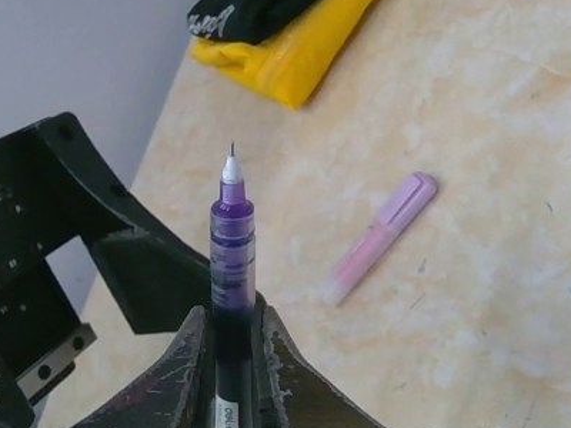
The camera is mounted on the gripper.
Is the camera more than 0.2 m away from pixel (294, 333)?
Yes.
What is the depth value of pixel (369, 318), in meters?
I'd say 0.443 m.
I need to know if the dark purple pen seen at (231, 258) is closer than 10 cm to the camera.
No.
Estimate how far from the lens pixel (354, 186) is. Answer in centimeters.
The camera is 50.7 cm from pixel (354, 186).
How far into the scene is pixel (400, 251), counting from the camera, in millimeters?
I'd say 446 mm.
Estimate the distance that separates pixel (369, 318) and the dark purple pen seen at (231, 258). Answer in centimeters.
Looks like 32.7 cm.
